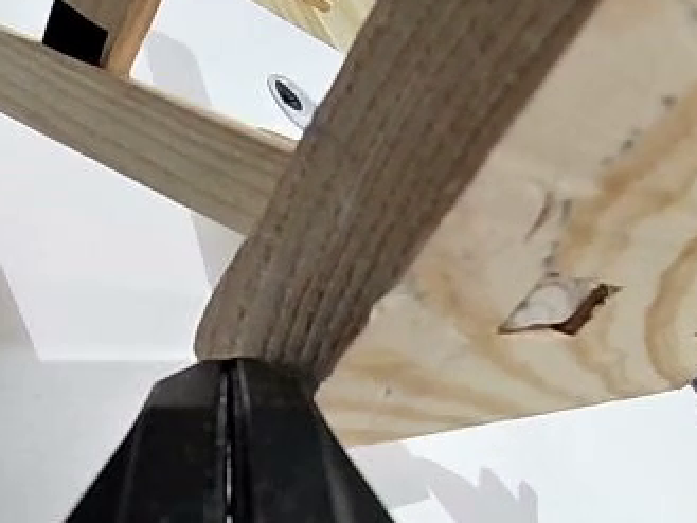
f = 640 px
From the viewpoint of this photo, the spot at 553,26 is 3.2 in away.
In this image, the depth of the spot at 261,373 is roughly 3.4 in.
In the real scene, the spot at 594,221 and the spot at 13,191 are separated by 7.9 in, point to point.
The picture puts the spot at 331,166 at a depth of 3.6 in.
From the viewpoint of this photo, the spot at 13,191 is 8.9 in away.
The camera is separated from the spot at 484,354 by 4.4 in.
In the real scene, the spot at 261,373 and the spot at 484,354 are separated by 1.7 in, point to point.
